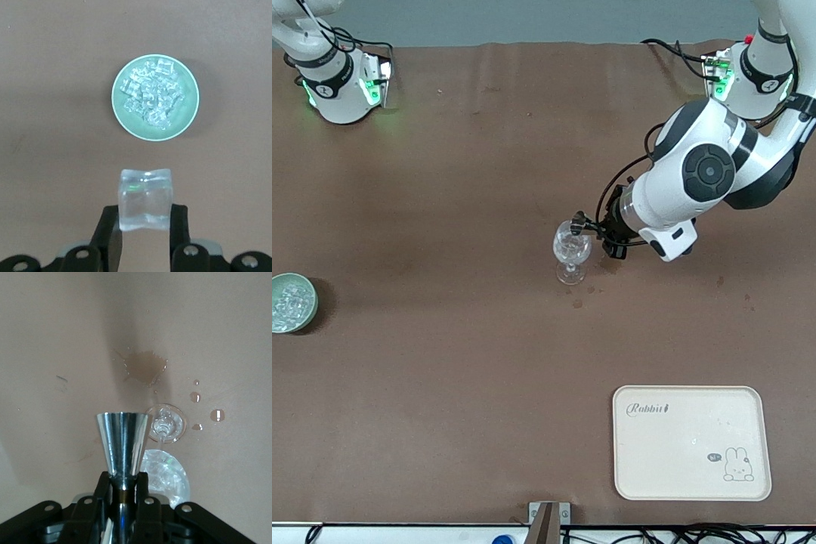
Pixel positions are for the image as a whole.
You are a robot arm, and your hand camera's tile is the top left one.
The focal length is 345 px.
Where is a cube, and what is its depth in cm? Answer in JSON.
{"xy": [145, 198], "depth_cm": 17.0}
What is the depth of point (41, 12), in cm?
56.7
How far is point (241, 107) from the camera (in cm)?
58.0
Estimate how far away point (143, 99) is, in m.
0.554
